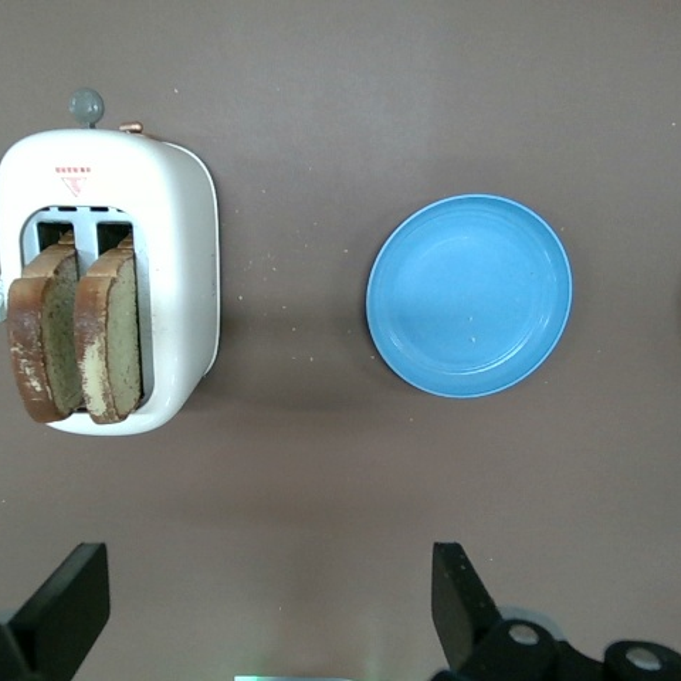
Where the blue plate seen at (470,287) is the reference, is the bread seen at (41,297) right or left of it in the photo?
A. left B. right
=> A.
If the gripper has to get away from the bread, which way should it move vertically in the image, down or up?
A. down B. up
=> A.
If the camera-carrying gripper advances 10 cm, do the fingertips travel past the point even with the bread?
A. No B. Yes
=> A.
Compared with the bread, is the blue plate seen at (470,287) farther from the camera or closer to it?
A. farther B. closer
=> A.
